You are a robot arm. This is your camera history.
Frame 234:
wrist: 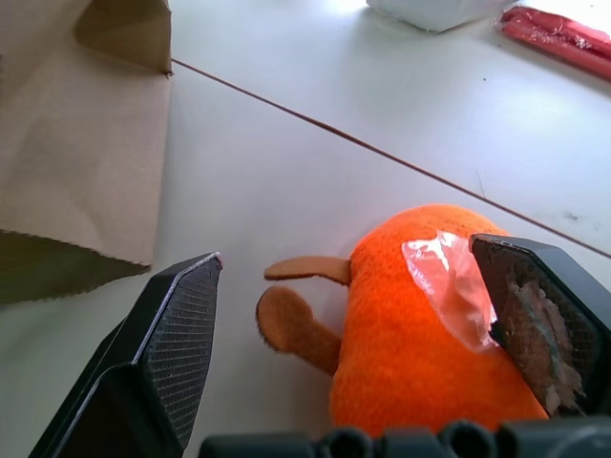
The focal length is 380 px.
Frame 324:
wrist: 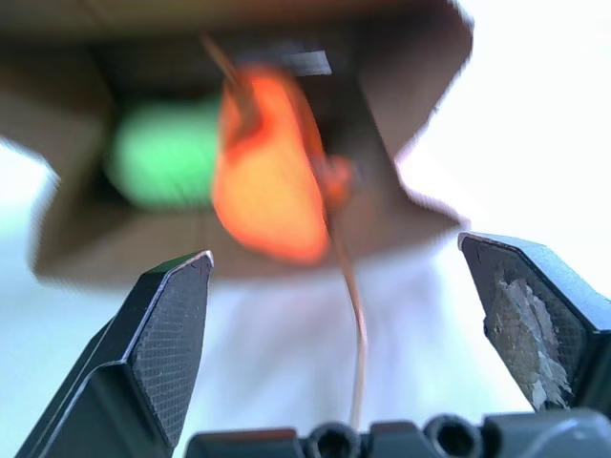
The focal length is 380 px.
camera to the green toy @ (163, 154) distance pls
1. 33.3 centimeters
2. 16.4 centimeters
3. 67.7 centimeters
2
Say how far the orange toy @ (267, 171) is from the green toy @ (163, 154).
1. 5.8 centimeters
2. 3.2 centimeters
1
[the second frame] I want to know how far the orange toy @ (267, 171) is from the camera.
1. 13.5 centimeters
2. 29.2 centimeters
1
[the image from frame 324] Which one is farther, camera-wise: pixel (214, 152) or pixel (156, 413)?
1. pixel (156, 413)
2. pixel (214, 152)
2
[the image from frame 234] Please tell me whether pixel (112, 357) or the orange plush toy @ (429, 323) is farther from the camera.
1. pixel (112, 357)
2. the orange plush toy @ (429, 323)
2
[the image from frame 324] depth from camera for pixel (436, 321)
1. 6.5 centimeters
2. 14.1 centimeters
2
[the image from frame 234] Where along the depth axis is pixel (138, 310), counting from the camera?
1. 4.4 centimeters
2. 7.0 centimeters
2
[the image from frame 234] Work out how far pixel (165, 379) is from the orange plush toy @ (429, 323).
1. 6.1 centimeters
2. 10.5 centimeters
1
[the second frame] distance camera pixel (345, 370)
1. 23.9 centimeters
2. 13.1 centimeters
2
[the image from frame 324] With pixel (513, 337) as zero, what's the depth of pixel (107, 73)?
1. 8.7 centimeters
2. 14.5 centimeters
1
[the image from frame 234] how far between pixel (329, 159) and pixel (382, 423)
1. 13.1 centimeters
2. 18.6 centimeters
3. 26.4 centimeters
1
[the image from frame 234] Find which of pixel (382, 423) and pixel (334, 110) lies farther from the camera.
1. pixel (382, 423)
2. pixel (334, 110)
2
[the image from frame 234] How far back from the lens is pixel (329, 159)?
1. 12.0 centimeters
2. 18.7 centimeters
2
